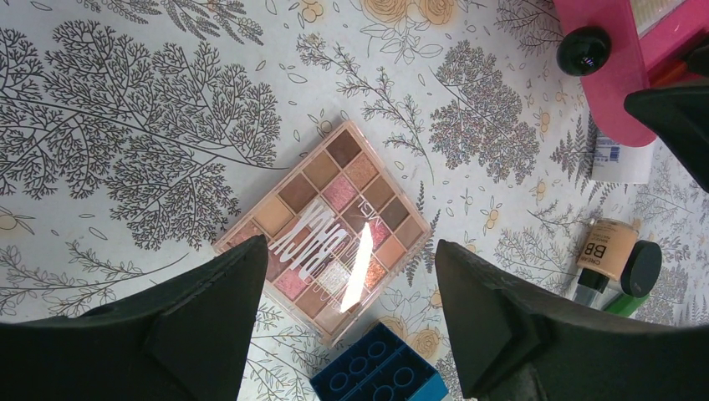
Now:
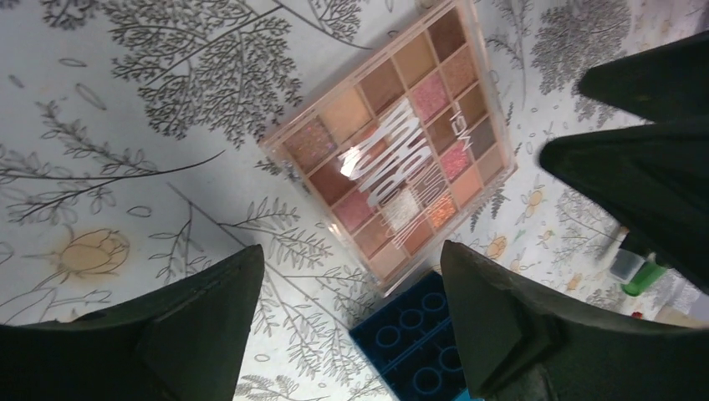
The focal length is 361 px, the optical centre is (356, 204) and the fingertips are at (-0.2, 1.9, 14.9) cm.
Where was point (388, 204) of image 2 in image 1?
[320, 275]
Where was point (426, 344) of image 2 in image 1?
[365, 385]
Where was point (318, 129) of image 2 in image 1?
[254, 229]
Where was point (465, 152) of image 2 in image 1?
[380, 227]
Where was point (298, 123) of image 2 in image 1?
[237, 227]
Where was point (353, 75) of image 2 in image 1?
[274, 188]
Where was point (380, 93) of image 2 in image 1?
[296, 197]
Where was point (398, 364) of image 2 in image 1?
[345, 400]
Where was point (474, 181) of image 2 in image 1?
[397, 247]
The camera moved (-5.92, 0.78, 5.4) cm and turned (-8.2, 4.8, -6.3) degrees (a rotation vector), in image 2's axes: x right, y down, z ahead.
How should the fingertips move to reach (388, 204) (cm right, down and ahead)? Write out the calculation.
Match in image 1: (320, 275)
Lens distortion: small
Corrected for the turn = (320, 275) rotated by (8.2, -4.8, 6.3) degrees = (285, 217)
Parallax in x = 285 - 388 = -103 px
Pixels from centre = 285 - 356 = -71 px
Depth = (focal length * move right - pixels from centre * move ahead) / parallax = (361 * (-5.92) - (-71) * 5.4) / (-103) = (-2137.12 - (-383.4)) / (-103) = -1753.72 / (-103) = 17.0 cm
Right of the camera = (x - centre x) * depth / focal length = (388 - 356) * 17.0 / 361 = 1.5 cm
Down from the camera = (y - centre y) * depth / focal length = (204 - 204) * 17.0 / 361 = 0.0 cm
From the fingertips = (right, down, depth) - fingertips = (1.5, 0.0, 17.0) - (-0.2, 1.9, 14.9) = (1.7, -1.9, 2.1) cm
Is that point where the fingertips would close? no
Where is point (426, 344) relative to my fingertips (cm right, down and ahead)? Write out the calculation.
Match in image 1: (365, 385)
Lens distortion: small
Corrected for the turn = (365, 385) rotated by (8.2, -4.8, 6.3) degrees = (319, 323)
Parallax in x = 319 - 426 = -107 px
Pixels from centre = 319 - 356 = -37 px
Depth = (focal length * move right - pixels from centre * move ahead) / parallax = (361 * (-5.92) - (-37) * 5.4) / (-107) = (-2137.12 - (-199.8)) / (-107) = -1937.32 / (-107) = 18.1 cm
Right of the camera = (x - centre x) * depth / focal length = (426 - 356) * 18.1 / 361 = 3.5 cm
Down from the camera = (y - centre y) * depth / focal length = (344 - 204) * 18.1 / 361 = 7.0 cm
From the fingertips = (right, down, depth) - fingertips = (3.5, 7.0, 18.1) - (-0.2, 1.9, 14.9) = (3.7, 5.1, 3.2) cm
Is that point where the fingertips would close? no
